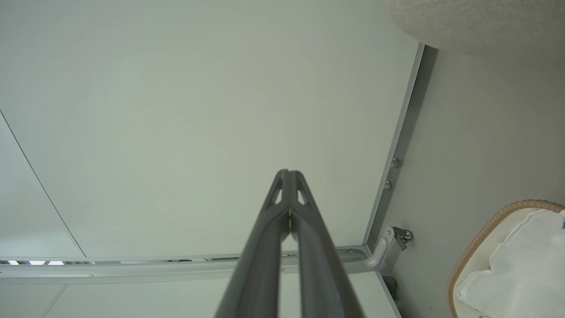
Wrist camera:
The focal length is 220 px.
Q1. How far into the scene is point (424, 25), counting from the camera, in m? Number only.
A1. 0.247

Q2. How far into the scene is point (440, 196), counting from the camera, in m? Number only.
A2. 0.597

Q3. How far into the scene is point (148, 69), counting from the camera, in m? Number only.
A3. 0.535

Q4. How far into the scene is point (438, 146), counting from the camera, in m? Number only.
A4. 0.600

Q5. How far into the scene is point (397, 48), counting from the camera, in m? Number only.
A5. 0.560

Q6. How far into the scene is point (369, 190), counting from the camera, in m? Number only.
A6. 0.785

